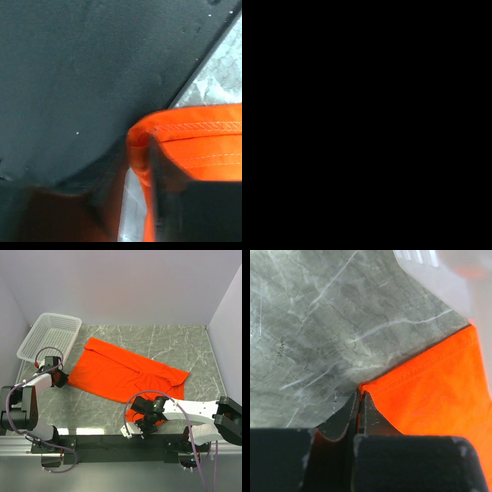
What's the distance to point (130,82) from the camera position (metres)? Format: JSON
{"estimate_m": 0.139}
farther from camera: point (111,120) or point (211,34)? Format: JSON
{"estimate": "point (111,120)"}
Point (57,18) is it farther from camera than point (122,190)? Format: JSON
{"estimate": true}
